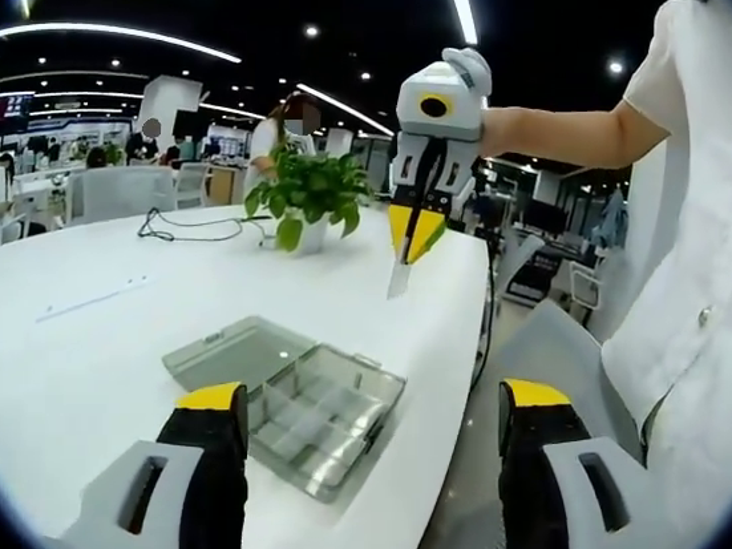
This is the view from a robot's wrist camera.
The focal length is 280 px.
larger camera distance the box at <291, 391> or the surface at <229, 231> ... The surface at <229, 231>.
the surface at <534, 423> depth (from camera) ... 68 millimeters.
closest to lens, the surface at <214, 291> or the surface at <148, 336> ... The surface at <148, 336>.
